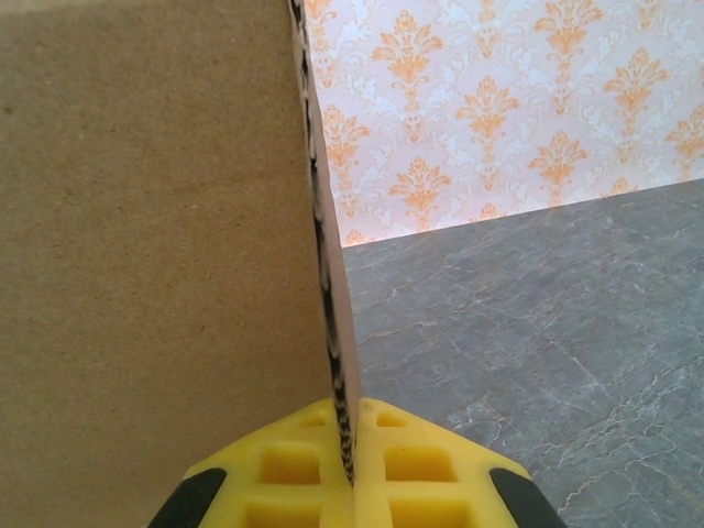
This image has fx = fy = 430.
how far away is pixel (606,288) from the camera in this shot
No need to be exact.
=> Roughly 30 centimeters
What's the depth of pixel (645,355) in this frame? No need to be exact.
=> Roughly 25 centimeters
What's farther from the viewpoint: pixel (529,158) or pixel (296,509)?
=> Pixel (529,158)
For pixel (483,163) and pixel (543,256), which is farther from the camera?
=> Pixel (483,163)
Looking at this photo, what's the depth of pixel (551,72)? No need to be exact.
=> Roughly 39 centimeters
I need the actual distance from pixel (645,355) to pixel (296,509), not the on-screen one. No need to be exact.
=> Roughly 26 centimeters
